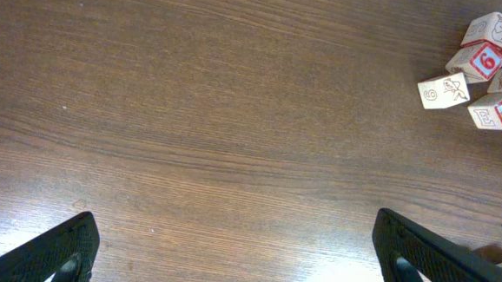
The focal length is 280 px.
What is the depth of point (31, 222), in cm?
29.3
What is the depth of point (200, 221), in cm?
30.5
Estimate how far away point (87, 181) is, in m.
0.30
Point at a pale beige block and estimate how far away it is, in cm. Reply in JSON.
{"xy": [477, 60], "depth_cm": 28.9}
